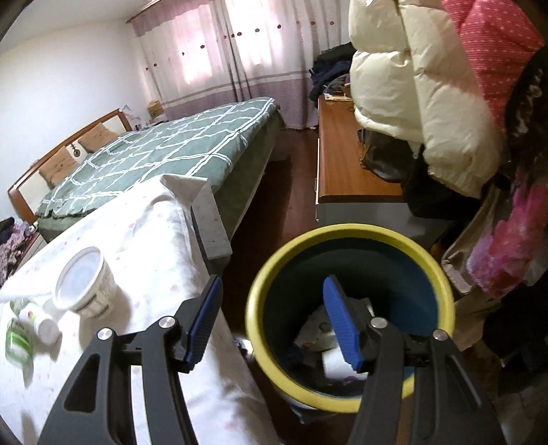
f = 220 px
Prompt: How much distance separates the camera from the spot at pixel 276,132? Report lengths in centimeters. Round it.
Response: 185 centimeters

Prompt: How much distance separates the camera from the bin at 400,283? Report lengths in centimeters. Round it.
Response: 27 centimeters

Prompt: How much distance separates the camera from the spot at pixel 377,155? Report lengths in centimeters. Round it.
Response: 57 centimeters

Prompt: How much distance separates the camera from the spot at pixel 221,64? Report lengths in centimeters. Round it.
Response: 233 centimeters

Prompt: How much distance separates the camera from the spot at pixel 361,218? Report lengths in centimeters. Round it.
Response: 58 centimeters

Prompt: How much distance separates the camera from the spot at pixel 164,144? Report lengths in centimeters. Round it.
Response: 140 centimeters

